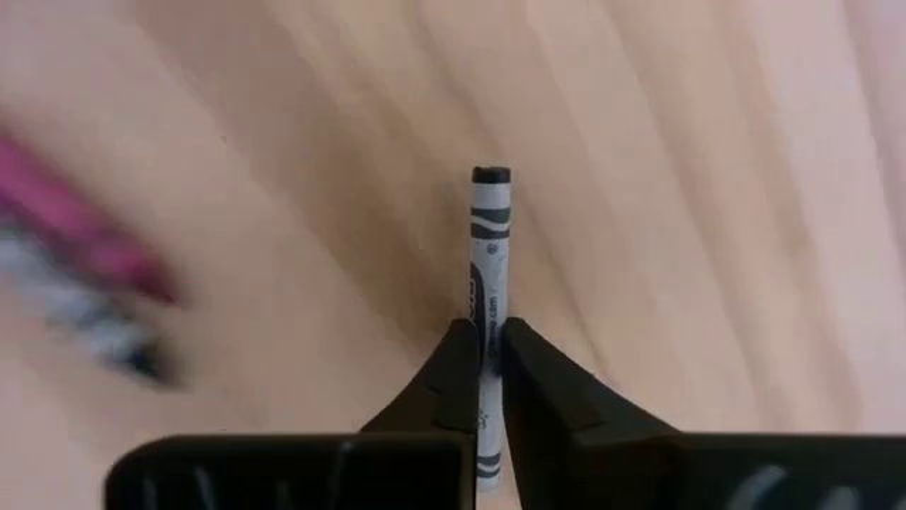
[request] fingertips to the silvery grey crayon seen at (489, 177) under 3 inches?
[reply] Yes.
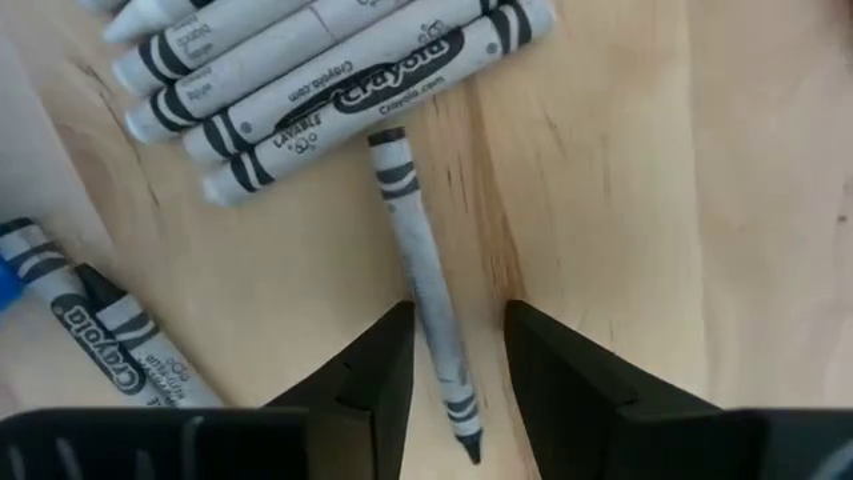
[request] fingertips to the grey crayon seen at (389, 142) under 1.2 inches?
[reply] No.
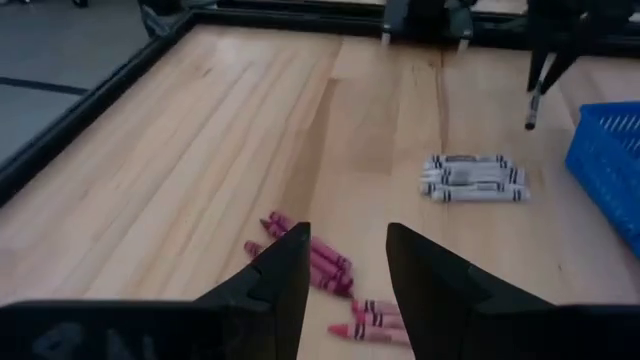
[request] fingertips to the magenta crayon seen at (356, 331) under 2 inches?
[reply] No.
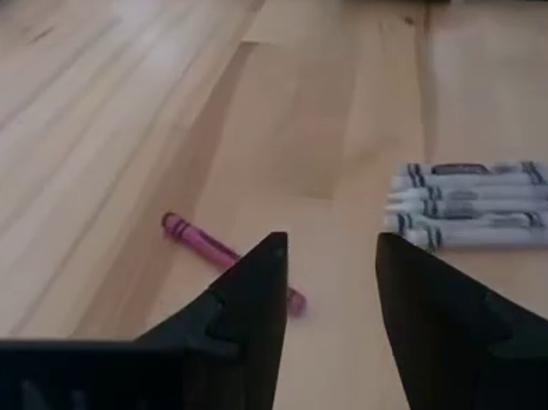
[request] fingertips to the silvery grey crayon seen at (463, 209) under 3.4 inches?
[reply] No.
